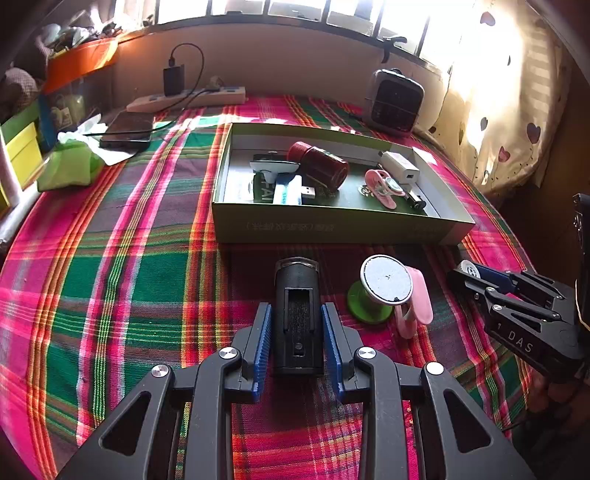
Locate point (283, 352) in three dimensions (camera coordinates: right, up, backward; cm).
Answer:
(-0.5, -4.7, -9.9)

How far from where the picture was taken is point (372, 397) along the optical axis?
55 mm

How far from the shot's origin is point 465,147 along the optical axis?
0.459m

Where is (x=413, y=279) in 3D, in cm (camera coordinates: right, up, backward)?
(8.0, -1.9, -13.7)

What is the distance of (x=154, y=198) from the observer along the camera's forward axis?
176 millimetres

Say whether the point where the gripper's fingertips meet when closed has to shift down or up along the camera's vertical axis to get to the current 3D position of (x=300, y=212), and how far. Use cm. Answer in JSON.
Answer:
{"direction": "up", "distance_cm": 5.9}

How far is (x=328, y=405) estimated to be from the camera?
101 millimetres

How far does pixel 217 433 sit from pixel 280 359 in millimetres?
58

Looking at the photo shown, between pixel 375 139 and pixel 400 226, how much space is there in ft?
0.500

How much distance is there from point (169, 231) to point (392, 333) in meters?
0.176

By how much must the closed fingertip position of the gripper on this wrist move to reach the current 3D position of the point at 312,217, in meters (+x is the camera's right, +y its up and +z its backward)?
(0.012, 0.056, -0.015)

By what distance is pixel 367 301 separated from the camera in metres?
0.140

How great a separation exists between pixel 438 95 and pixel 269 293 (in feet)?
2.374

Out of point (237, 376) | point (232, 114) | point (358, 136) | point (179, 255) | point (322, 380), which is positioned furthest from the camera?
point (232, 114)

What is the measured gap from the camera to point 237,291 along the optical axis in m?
0.136

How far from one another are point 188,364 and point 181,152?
0.750ft

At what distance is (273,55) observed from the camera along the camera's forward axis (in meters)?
0.394

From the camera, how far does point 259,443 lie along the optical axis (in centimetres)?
8.3

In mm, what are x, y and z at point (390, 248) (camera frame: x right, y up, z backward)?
(81, 2, -180)

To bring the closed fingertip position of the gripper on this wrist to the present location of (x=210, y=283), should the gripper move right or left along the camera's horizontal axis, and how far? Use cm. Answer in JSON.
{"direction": "left", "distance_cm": 5.3}

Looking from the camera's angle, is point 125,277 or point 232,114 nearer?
point 125,277

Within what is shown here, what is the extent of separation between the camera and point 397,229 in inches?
6.60

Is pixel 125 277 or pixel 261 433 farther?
pixel 125 277

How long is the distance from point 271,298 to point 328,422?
0.267 feet

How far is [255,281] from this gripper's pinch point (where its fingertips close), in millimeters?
32

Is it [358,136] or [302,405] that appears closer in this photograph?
[302,405]

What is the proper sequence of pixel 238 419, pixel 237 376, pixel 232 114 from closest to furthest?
pixel 237 376 < pixel 238 419 < pixel 232 114
